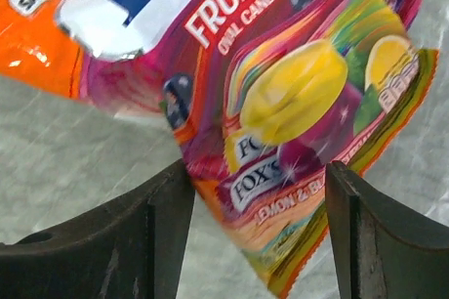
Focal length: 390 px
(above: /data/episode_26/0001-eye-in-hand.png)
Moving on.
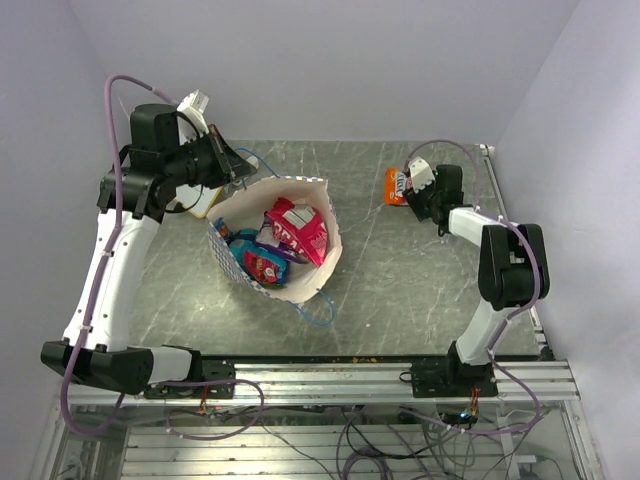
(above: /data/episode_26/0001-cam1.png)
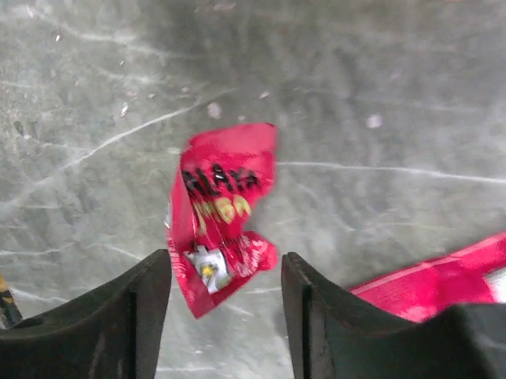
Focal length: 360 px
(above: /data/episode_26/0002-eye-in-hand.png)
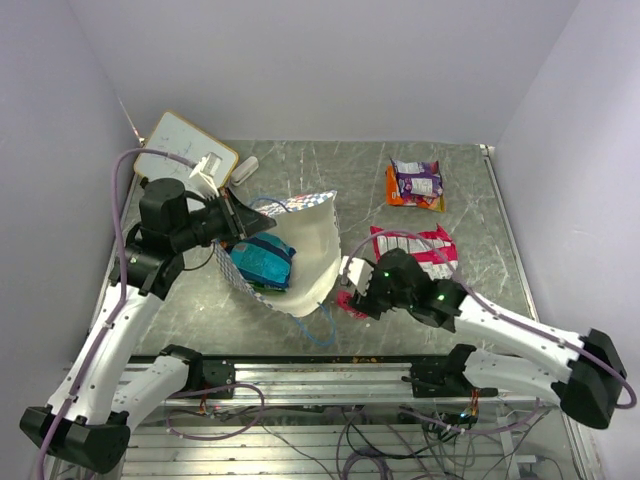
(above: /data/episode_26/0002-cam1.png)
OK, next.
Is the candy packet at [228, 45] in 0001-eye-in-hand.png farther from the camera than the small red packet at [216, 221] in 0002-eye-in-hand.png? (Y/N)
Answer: N
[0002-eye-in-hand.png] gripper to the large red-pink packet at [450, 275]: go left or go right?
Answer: right
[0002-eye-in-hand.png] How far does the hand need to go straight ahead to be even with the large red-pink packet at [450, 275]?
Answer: 2.1 centimeters
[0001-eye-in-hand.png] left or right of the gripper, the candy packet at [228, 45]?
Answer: left
